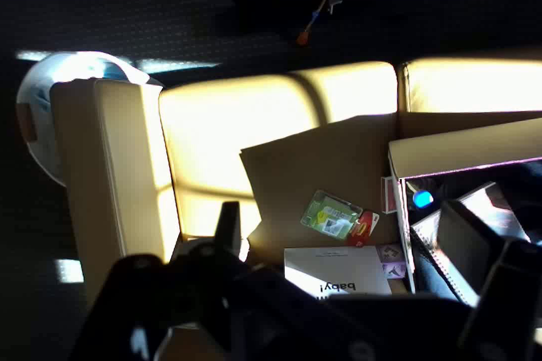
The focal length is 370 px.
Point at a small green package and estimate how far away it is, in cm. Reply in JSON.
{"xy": [330, 216], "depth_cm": 89.9}
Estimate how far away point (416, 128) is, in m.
0.842
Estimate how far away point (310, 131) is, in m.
0.870
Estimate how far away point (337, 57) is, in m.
1.222
